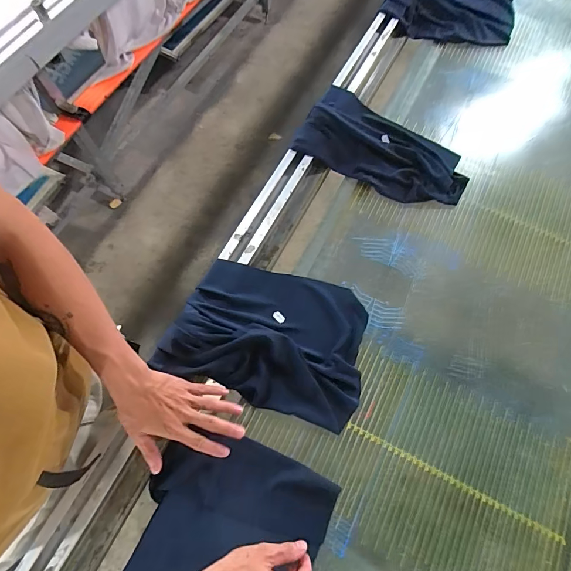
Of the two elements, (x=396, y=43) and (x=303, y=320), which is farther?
(x=396, y=43)

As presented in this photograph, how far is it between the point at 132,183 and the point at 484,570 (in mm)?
1896

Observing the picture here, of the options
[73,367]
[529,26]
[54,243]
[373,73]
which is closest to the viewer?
[54,243]

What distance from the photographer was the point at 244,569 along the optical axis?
0.431 metres

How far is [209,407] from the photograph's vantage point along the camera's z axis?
0.532 meters

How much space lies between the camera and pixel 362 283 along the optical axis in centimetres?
65.3

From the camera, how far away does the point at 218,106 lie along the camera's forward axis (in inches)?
78.39

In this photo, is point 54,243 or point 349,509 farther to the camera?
point 349,509

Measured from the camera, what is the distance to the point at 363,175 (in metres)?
0.733

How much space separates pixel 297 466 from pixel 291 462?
1.1 centimetres

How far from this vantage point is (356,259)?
67.7cm

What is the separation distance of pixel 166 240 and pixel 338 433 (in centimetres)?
122.3

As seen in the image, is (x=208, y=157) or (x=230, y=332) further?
(x=208, y=157)

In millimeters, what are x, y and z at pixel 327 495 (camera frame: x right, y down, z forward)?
(61, 308, 526)

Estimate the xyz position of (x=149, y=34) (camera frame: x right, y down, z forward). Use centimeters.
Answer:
(-48.8, -90.4, 129.2)

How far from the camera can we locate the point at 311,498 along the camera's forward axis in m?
0.525

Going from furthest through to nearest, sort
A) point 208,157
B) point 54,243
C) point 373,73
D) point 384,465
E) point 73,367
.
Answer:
point 208,157
point 373,73
point 384,465
point 73,367
point 54,243

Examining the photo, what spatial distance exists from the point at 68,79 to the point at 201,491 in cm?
155.5

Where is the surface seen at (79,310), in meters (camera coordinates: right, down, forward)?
(-0.245, 0.030, 0.427)

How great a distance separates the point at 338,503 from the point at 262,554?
0.427 ft

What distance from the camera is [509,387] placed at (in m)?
0.601

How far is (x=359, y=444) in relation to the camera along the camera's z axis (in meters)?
0.561

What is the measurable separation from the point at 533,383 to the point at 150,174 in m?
1.668
